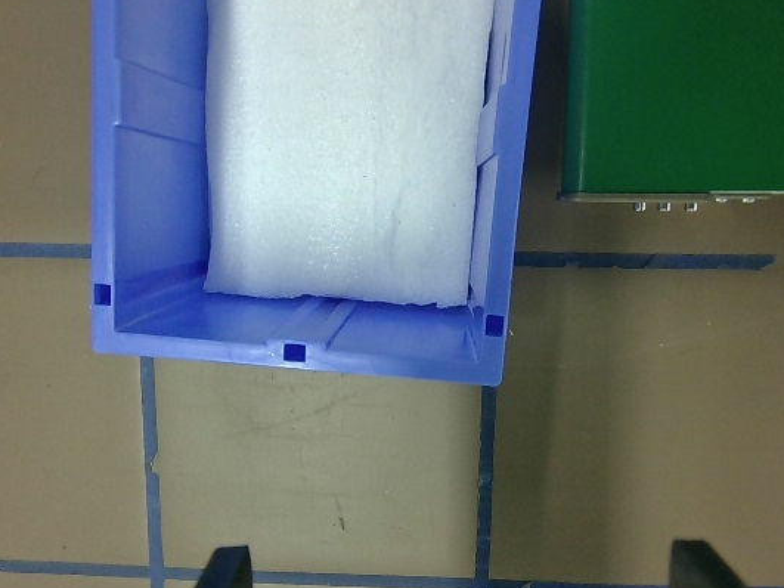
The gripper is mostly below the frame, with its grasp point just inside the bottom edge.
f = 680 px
In the end effector frame, what up/down move lines me up with the blue bin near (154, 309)? Answer in a sentence.

The vertical component of the blue bin's offset from the gripper axis, in the wrist image, is 1.5 inches up.

Must the jaws be moved left so they line up with the blue bin? (yes/no)

yes

Tell me the along-axis distance from the gripper's tips to the blue bin. Answer in a sentence.

Measured along the approach axis, the fingertips are short of the blue bin by 8.4 inches.

